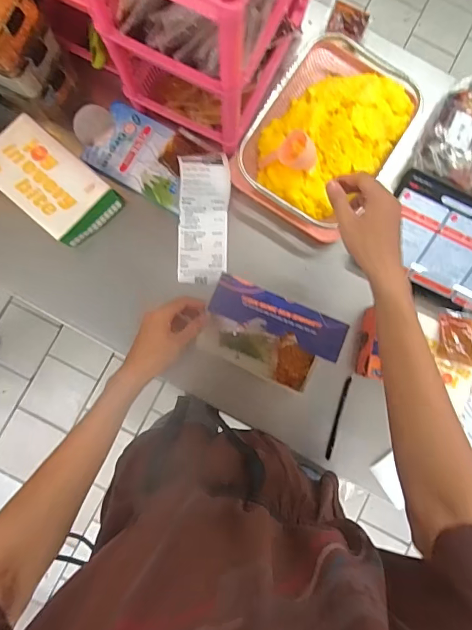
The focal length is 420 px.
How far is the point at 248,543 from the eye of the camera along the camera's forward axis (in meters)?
0.371

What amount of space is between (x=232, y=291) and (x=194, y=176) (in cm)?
21.5

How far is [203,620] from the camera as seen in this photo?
0.889 feet

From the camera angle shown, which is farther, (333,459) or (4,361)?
(4,361)

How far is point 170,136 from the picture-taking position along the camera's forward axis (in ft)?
2.158

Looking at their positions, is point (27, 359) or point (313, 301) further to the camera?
point (27, 359)

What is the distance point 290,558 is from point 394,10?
6.118ft

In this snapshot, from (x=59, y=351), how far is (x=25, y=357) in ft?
0.367

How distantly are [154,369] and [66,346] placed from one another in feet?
3.270

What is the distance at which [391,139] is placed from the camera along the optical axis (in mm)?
634

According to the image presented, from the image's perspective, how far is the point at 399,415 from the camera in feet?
1.455

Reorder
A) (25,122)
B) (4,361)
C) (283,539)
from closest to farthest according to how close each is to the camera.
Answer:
1. (283,539)
2. (25,122)
3. (4,361)

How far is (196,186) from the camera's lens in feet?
2.088

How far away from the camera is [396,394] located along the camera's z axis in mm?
447

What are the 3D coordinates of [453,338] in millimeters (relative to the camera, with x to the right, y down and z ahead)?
(297, 31, 567)

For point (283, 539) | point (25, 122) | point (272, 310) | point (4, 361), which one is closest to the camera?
point (283, 539)

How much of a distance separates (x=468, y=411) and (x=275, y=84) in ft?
1.987

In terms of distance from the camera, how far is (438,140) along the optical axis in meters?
0.652

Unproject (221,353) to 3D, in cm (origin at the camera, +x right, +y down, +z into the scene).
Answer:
(-2.1, 5.8, 67.1)

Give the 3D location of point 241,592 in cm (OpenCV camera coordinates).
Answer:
(0.5, 18.8, 30.3)

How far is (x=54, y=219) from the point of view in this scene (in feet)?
2.053

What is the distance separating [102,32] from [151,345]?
386mm

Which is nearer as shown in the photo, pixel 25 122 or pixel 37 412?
pixel 25 122
